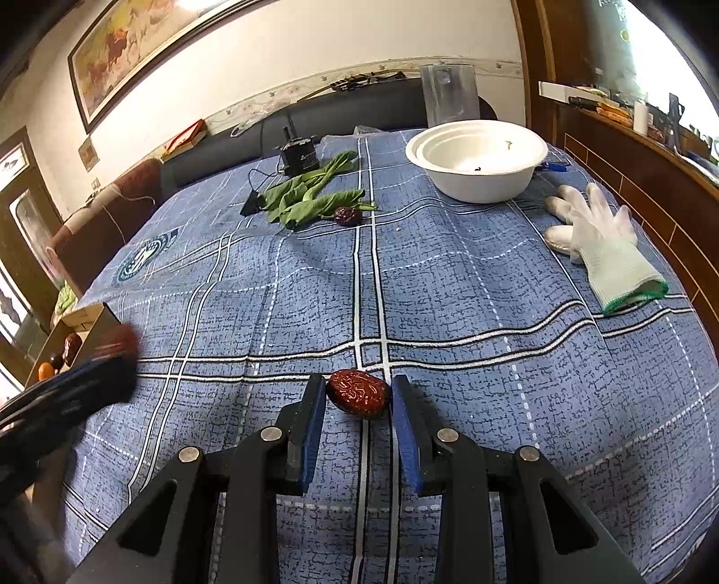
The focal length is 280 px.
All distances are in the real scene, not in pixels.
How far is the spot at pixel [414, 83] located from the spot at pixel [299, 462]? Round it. 134cm
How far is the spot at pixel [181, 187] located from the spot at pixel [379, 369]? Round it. 169cm
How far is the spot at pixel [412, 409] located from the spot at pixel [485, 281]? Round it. 11cm
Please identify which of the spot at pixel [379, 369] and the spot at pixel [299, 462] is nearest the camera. the spot at pixel [299, 462]
